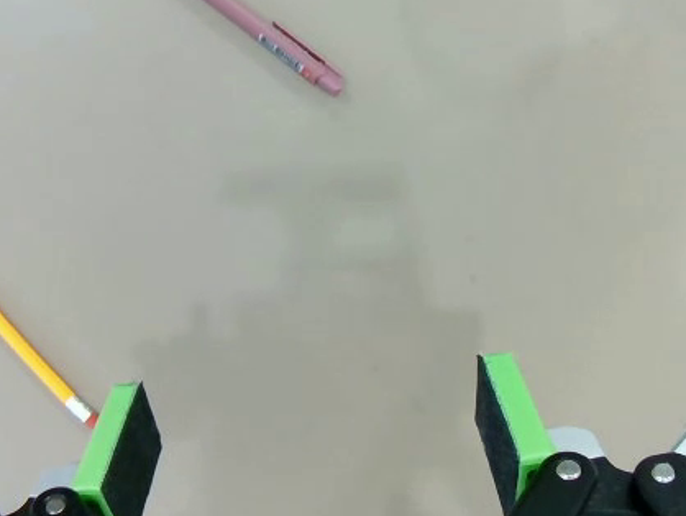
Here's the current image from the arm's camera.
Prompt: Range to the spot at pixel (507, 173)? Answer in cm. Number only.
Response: 27.4

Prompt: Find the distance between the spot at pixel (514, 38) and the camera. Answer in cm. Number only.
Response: 27.1

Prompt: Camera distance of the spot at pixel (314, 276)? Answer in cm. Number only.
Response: 27.3

